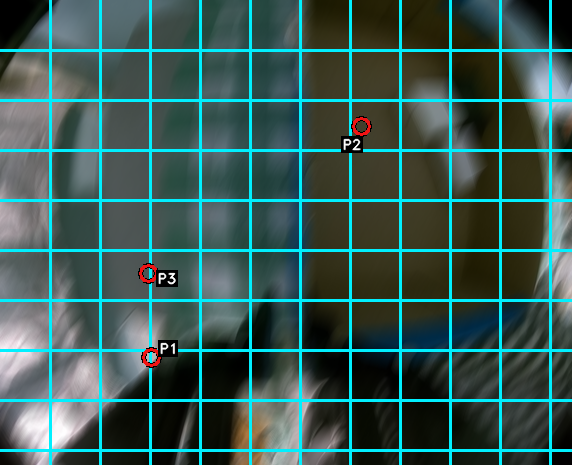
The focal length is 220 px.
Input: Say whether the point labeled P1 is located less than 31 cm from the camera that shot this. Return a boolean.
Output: False
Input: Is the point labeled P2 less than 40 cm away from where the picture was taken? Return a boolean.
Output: True
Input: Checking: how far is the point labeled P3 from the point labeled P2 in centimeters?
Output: Approx. 25.2 cm
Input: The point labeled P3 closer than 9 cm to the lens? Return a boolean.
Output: False
